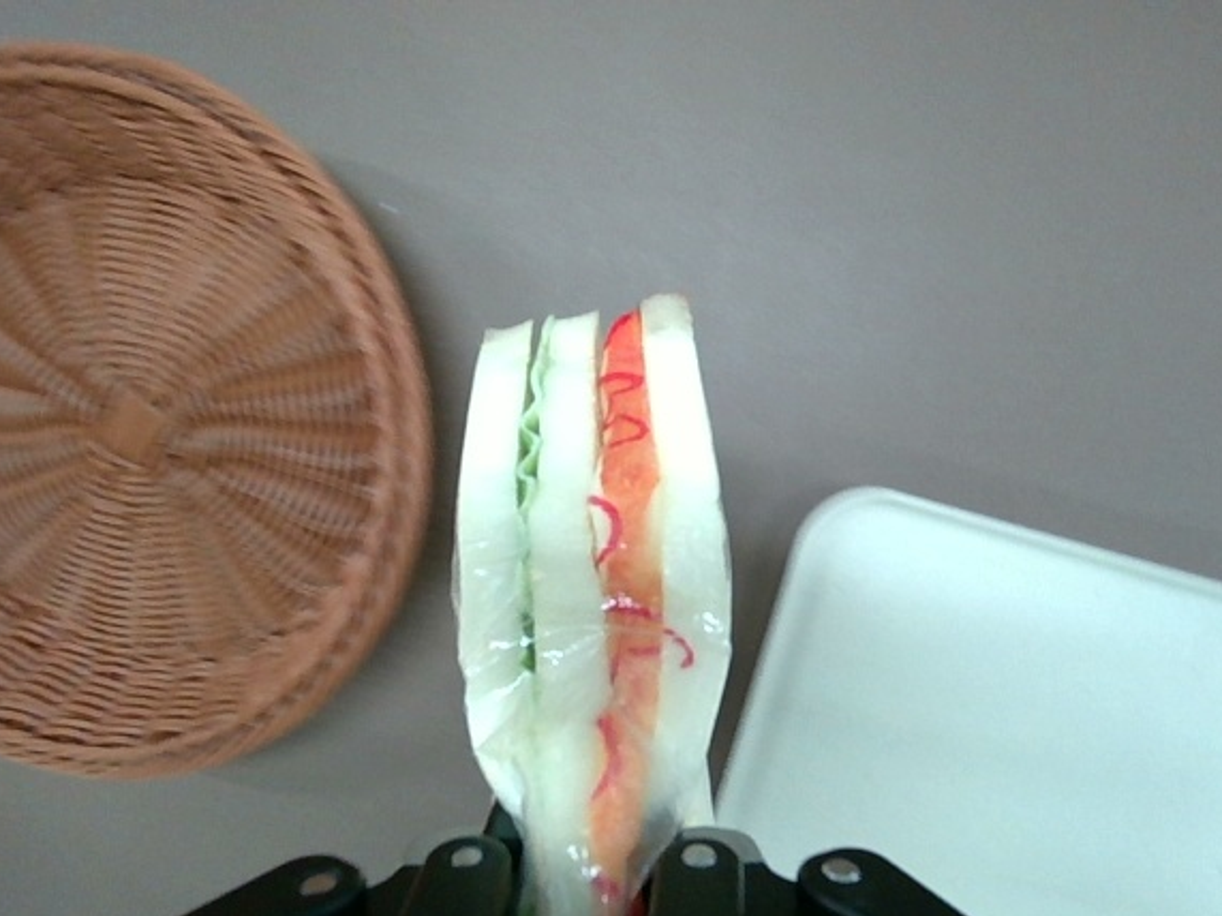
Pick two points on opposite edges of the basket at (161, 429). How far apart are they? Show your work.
Physical size ~ 27.0 cm
Opposite edges: (199, 80), (199, 767)
Apparent size = 767 - 80 = 687 px
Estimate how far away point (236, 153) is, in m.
0.31
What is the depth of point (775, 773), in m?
0.38
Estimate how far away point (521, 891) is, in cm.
12.5
